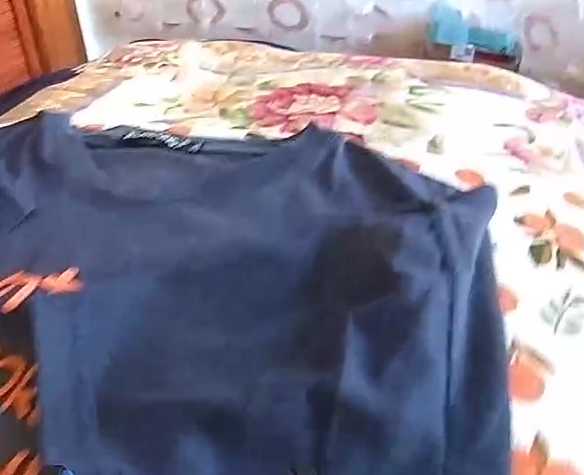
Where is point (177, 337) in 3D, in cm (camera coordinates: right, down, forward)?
(-4.1, 3.6, 19.5)

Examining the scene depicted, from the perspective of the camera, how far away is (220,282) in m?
0.221

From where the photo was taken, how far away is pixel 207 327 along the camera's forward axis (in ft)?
0.659

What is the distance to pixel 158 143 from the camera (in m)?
0.323

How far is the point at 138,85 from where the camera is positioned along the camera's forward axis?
112.7 centimetres

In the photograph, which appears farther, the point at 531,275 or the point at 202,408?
the point at 531,275

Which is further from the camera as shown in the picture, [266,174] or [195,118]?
[195,118]

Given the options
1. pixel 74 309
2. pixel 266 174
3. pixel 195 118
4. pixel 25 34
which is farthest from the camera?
pixel 25 34

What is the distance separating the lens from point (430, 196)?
0.273 meters

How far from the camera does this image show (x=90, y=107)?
0.992m

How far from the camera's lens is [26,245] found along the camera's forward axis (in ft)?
0.801

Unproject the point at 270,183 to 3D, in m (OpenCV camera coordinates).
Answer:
(-0.011, -0.028, 0.282)

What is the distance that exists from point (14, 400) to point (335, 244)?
0.476ft

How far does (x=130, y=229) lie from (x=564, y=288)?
202 mm

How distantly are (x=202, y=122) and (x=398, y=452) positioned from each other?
89.1cm

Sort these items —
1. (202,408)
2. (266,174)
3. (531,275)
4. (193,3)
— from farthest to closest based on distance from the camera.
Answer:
(193,3) → (266,174) → (531,275) → (202,408)

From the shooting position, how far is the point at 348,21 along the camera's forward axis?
1.875 meters

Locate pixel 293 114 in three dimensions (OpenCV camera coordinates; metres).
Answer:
(0.008, -0.225, 0.998)

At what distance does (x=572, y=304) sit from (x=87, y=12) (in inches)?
90.86

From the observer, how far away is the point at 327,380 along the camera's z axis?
0.592 ft

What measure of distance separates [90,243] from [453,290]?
0.162m

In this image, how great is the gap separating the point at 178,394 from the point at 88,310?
5.7 cm

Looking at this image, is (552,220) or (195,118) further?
(195,118)
